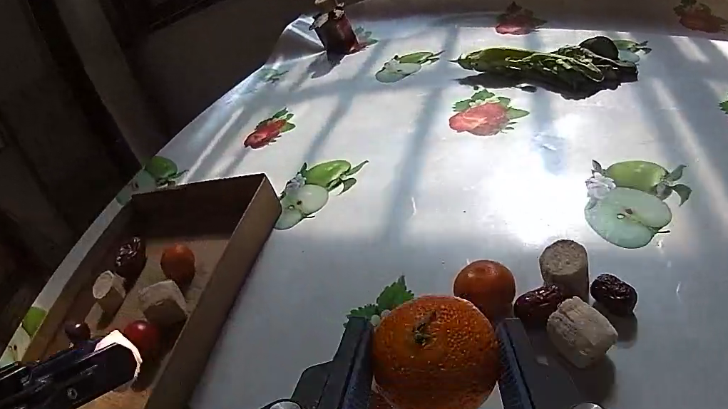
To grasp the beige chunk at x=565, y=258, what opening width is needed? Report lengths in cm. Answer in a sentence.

To fit around the beige chunk at x=565, y=258, the fingers should spread 2.6 centimeters.

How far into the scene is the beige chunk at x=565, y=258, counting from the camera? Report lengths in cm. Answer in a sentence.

The beige chunk at x=565, y=258 sits 22.5 centimeters from the camera.

